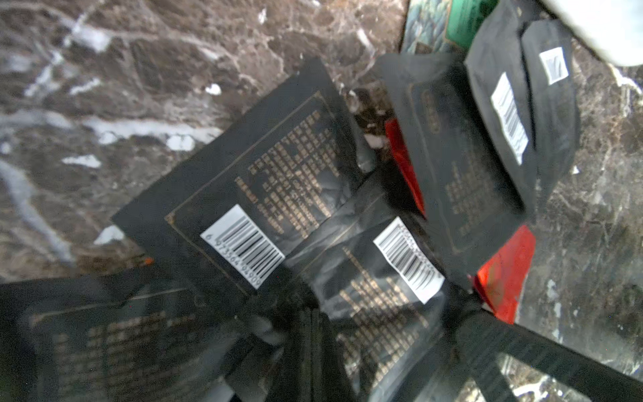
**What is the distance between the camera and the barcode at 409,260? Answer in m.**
Looks like 0.095 m.

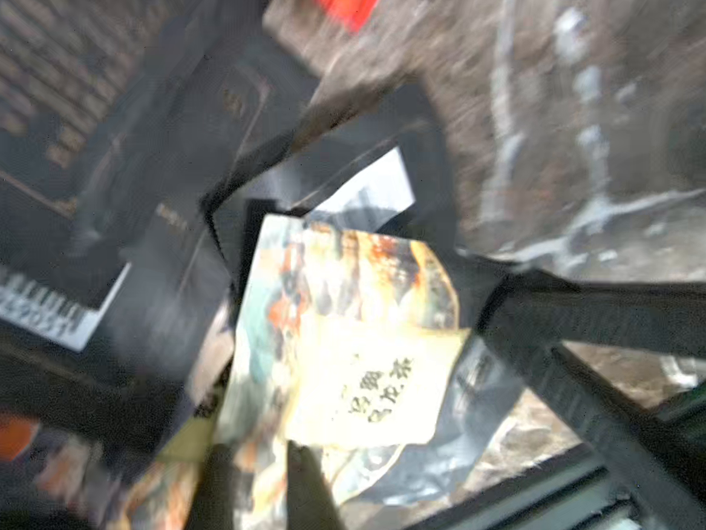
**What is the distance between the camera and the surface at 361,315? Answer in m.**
Looks like 0.098 m.

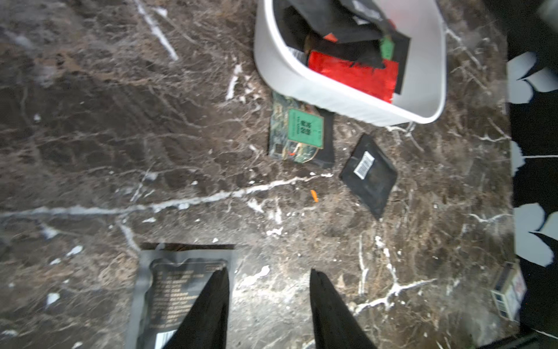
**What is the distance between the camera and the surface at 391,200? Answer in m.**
Looks like 0.288 m.

